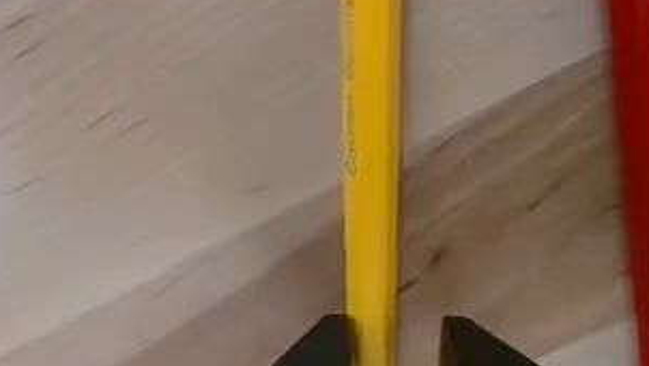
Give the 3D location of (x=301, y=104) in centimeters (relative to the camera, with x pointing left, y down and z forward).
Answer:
(0.3, -1.1, 9.7)

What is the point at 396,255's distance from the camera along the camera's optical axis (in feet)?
0.346

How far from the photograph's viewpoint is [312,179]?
0.101 m

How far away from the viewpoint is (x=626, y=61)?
0.092 meters

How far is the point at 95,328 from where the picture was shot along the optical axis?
0.113 metres

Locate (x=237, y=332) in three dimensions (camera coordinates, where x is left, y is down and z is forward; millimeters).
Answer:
(14, 24, 112)

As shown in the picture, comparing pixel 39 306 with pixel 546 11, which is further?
pixel 39 306

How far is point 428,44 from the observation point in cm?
9.3

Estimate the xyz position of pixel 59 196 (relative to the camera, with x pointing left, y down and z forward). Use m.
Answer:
(0.039, 0.002, 0.103)

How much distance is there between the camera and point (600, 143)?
9.8cm

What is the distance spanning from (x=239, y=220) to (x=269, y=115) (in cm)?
1.7

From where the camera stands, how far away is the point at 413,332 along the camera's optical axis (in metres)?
0.112

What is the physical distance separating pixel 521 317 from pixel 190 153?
2.27 inches

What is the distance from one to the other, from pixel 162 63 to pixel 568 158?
5.8 cm

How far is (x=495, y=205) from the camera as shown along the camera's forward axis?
0.102 m

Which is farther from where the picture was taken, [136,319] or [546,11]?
[136,319]

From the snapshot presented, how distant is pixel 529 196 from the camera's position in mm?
101

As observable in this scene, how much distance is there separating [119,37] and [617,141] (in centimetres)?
7.0

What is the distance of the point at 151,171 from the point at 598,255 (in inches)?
2.69
